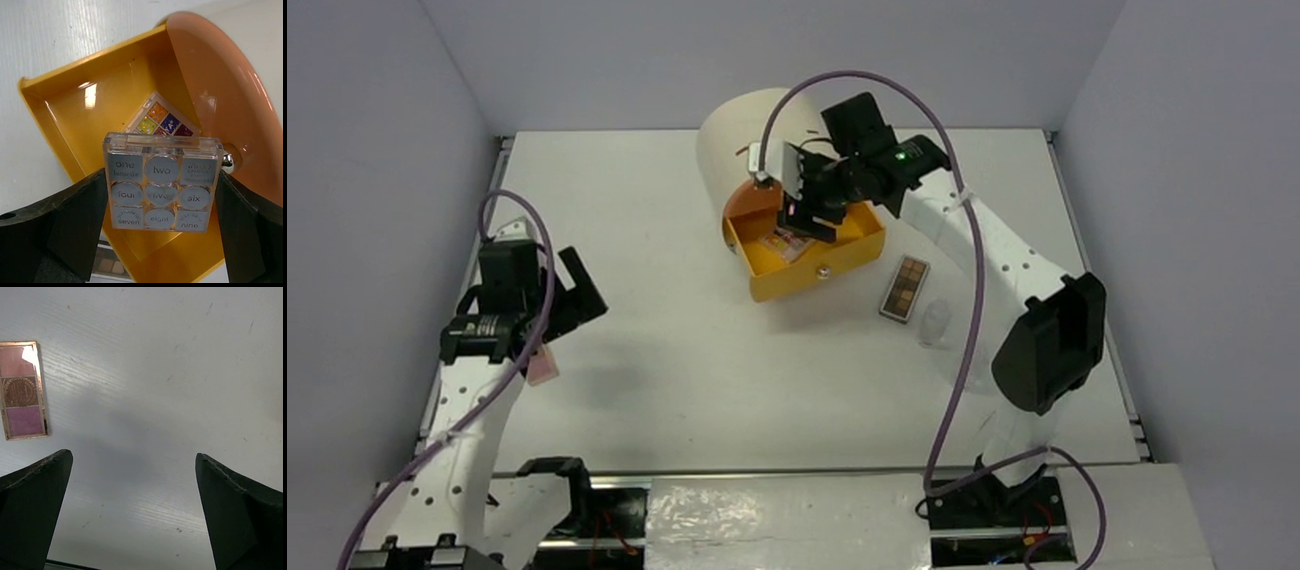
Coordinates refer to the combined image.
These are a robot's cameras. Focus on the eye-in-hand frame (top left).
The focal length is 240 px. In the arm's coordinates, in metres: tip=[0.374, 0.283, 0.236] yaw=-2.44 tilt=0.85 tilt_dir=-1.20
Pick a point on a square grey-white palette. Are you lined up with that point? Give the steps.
Square grey-white palette: at (160, 193)
Going straight down, the gripper lands at: (161, 174)
Gap right in the image ≈ -0.004 m
Gap up in the image ≈ -0.009 m
Image right, in the arm's axes = (cos(yaw), sin(yaw)) = (cos(-2.44), sin(-2.44)) = (-0.764, -0.645)
Image up, in the arm's axes = (-sin(yaw), cos(yaw)) = (0.645, -0.764)
Move = gap right × image right + gap up × image up = -0.004 × (-0.764, -0.645) + (-0.009) × (0.645, -0.764) = (-0.003, 0.009) m
New position = tip + move = (0.374, 0.283) + (-0.003, 0.009) = (0.371, 0.292) m
Length of the move = √((-0.003)² + 0.009²) = 0.009 m
Lined up (within 0.02 m)? 0.009 < 0.02, so yes
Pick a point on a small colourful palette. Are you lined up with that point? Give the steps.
Small colourful palette: at (160, 120)
Going straight down, the gripper lands at: (161, 174)
Gap right in the image ≈ 0.033 m
Gap up in the image ≈ 0.035 m
Image right, in the arm's axes = (cos(yaw), sin(yaw)) = (cos(-2.44), sin(-2.44)) = (-0.764, -0.645)
Image up, in the arm's axes = (-sin(yaw), cos(yaw)) = (0.645, -0.764)
Move = gap right × image right + gap up × image up = 0.033 × (-0.764, -0.645) + 0.035 × (0.645, -0.764) = (-0.003, -0.048) m
New position = tip + move = (0.374, 0.283) + (-0.003, -0.048) = (0.371, 0.235) m
Length of the move = √((-0.003)² + (-0.048)²) = 0.048 m
Lined up (within 0.02 m)? 0.048 ≥ 0.02, so no
